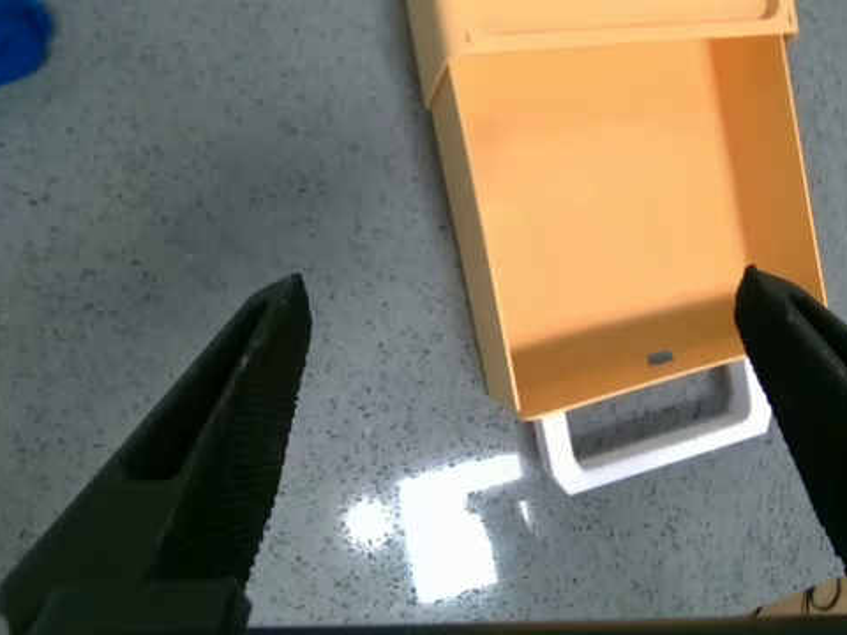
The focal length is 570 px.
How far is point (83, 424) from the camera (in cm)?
28.6
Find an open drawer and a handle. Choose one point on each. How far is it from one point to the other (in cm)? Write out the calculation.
Open drawer: at (632, 194), depth ≈ 35.7 cm
Handle: at (652, 447), depth ≈ 33.1 cm
Gap in the image plane ≈ 15.2 cm
Depth gap = 35.7 − 33.1 = 2.6 cm
Straight-line distance = √(gap in the image plane² + depth gap²) = √(15.2² + 2.6²) = 15.4 cm
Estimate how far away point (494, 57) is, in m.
0.333
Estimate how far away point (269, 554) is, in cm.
30.6
